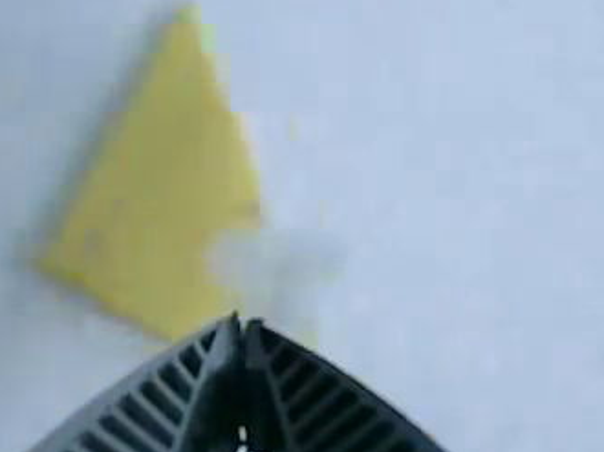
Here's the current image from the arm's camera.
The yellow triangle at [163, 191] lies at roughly 17.5 cm from the camera.
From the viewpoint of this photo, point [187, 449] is 10.0 cm away.
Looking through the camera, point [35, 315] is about 17.1 cm away.
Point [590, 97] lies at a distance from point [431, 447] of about 13.1 cm.
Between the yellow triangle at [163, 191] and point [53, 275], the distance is 2.9 cm.
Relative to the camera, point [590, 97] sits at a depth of 20.2 cm.
